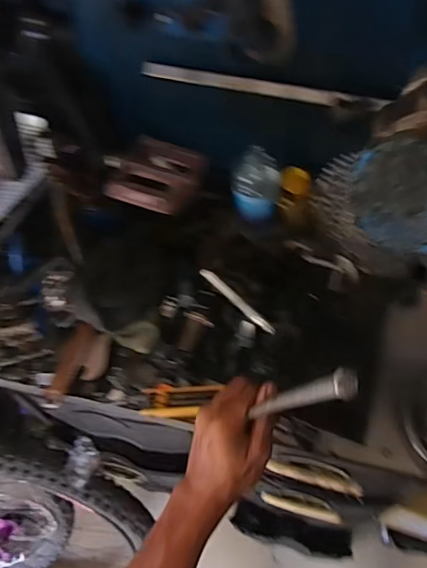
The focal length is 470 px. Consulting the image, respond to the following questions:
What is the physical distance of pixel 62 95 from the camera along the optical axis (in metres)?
0.466

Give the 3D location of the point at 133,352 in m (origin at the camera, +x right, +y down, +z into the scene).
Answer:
(-0.114, 0.096, 0.700)

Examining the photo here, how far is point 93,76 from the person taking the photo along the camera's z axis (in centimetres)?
69.4

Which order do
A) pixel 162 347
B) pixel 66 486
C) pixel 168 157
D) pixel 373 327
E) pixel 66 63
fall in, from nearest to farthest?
pixel 66 63
pixel 168 157
pixel 162 347
pixel 373 327
pixel 66 486

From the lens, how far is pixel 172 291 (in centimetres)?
71.8

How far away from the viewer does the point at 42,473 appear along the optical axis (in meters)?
0.885

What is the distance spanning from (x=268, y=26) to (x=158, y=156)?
0.222 metres

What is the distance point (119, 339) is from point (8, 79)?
383 mm

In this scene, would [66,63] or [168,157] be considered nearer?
[66,63]

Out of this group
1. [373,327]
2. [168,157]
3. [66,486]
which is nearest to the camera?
[168,157]

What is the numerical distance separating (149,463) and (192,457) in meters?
0.459

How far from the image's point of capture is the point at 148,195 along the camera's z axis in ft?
1.732

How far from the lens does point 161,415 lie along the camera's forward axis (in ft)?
2.103

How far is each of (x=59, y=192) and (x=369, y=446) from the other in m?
0.557

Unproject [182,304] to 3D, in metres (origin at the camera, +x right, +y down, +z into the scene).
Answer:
(-0.045, 0.028, 0.702)

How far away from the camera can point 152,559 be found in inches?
17.59

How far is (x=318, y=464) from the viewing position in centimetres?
71.4

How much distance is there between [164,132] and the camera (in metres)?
0.718

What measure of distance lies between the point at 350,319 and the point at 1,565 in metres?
1.086

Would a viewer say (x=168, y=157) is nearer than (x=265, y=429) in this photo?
No

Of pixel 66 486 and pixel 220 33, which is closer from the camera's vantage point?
pixel 220 33

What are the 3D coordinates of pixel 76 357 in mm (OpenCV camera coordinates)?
(-191, 100, 691)

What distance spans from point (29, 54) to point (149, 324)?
359mm
